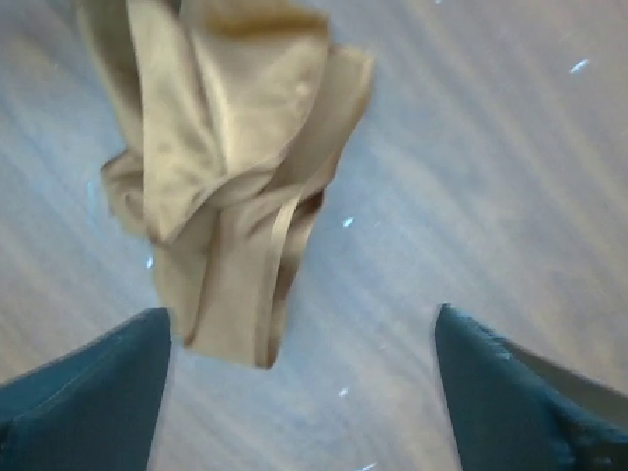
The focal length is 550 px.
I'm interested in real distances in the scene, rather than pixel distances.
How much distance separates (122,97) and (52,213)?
0.325ft

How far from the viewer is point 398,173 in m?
0.39

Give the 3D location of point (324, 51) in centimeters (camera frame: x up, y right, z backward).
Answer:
(10.9, 0.6, -33.1)

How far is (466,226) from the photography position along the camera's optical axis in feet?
1.29

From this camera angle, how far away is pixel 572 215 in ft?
1.30

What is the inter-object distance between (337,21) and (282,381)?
0.833 feet

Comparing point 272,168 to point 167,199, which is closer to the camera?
point 272,168

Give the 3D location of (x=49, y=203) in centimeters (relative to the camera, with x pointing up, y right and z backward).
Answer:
(2.2, -18.2, -37.7)

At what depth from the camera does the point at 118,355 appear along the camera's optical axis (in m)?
0.11

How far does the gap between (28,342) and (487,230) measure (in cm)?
33.3

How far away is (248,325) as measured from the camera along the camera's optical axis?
1.018 ft

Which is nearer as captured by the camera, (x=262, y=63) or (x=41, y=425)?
(x=41, y=425)

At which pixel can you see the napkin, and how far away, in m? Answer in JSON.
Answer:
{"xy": [226, 146], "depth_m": 0.314}

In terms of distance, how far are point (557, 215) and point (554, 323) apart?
0.08 metres

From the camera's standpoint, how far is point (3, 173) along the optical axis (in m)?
0.37

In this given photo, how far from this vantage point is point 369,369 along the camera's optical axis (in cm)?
39.4

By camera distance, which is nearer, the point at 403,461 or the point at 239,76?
the point at 239,76

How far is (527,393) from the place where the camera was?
88 millimetres
